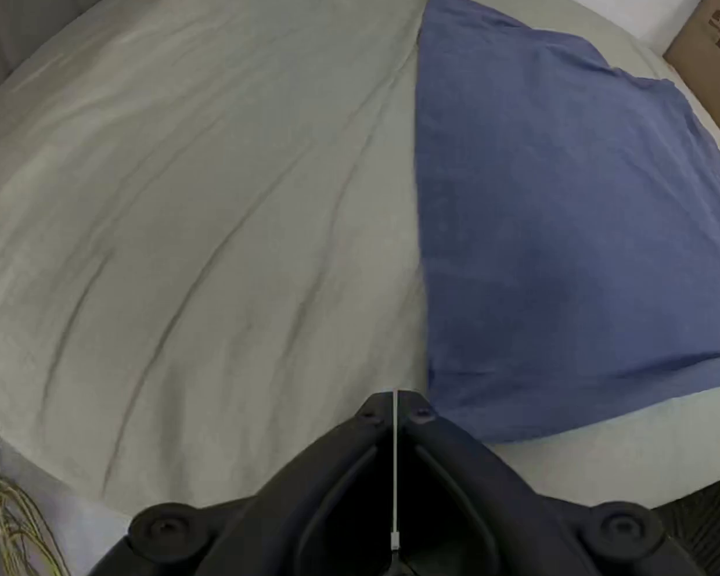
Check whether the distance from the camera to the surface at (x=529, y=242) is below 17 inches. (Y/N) Y
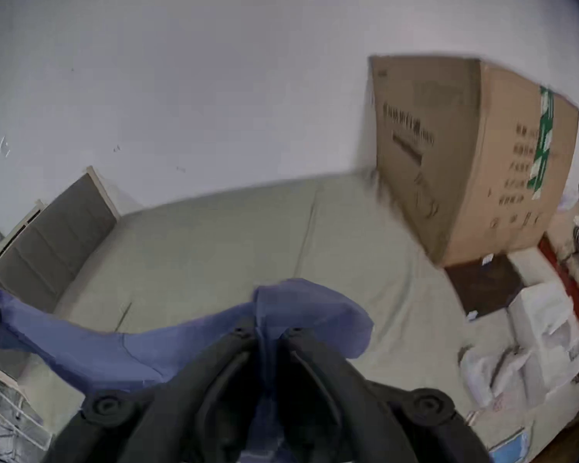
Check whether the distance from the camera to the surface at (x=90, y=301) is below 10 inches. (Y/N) N
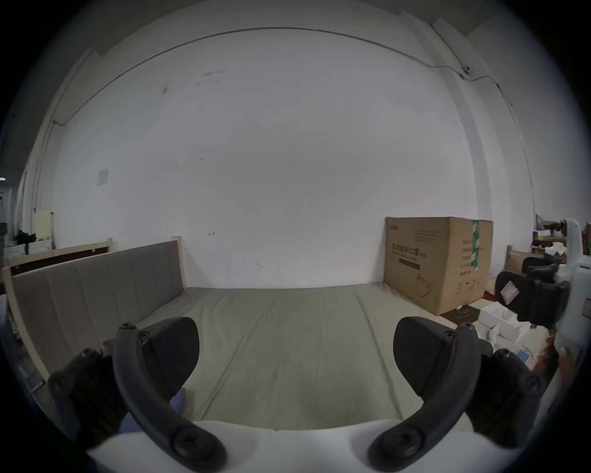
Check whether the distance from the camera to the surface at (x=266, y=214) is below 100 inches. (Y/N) Y
